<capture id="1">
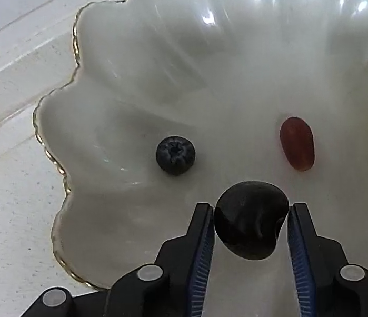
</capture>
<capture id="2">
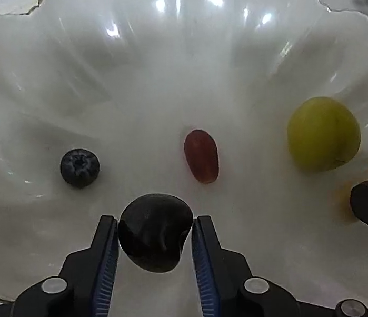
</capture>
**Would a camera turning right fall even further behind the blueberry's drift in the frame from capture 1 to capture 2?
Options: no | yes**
yes

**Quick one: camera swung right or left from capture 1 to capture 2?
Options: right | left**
right

